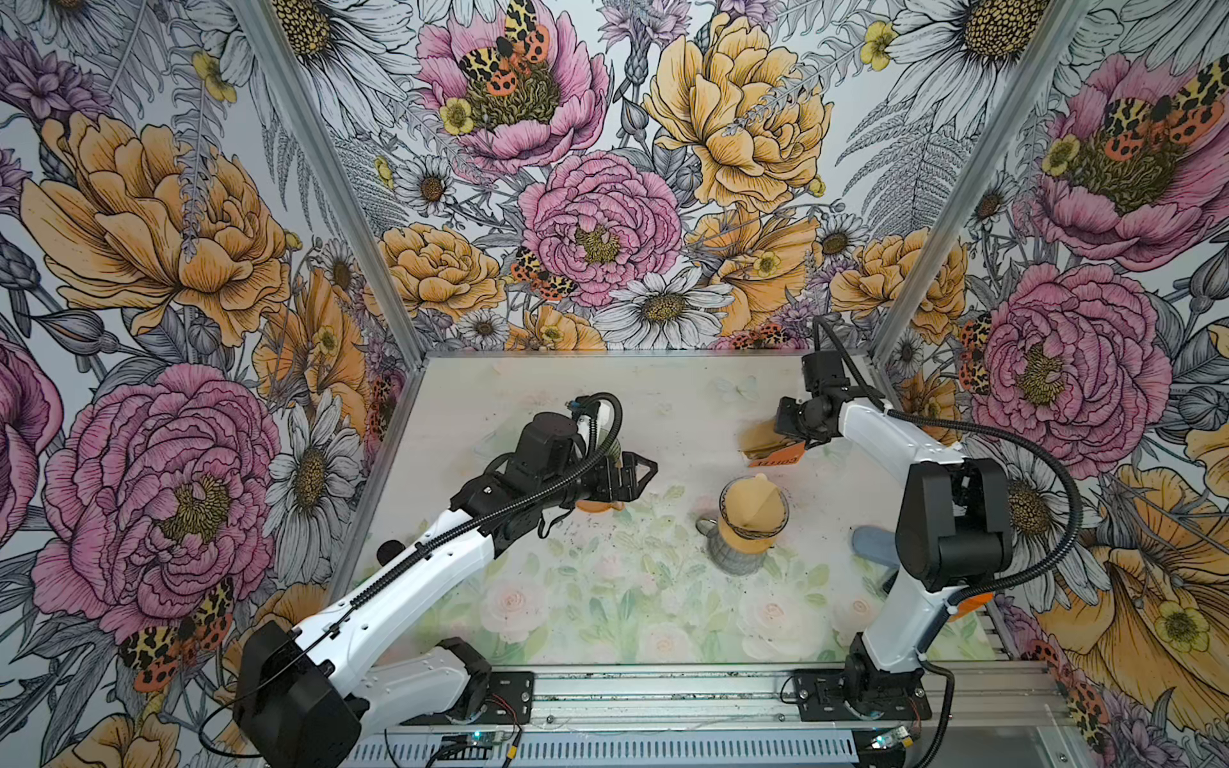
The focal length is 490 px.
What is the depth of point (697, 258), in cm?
108.0
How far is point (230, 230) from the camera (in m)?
0.70
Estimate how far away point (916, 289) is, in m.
1.12
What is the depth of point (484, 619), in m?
0.83
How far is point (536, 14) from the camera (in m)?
0.76
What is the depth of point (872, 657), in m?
0.65
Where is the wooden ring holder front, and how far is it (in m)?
(737, 542), 0.809 m
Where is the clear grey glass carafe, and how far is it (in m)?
(726, 559), 0.856 m
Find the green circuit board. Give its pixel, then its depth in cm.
(880, 742), 71.9 cm
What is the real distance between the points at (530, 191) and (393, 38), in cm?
30.7
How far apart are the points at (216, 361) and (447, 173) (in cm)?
51.4
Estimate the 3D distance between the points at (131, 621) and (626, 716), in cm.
63.6
